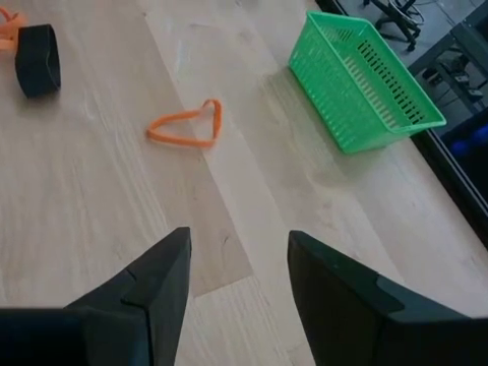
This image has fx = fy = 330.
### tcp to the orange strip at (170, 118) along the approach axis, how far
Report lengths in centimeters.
Roughly 16.2 centimeters.

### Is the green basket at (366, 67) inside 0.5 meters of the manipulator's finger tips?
Yes.

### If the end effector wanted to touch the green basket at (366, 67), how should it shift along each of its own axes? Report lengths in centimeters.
Right by 17.3 centimeters / up by 4.9 centimeters / forward by 31.8 centimeters.

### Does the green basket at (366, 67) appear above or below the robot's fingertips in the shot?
Above.

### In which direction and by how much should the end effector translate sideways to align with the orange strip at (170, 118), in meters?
Left by 0.043 meters.

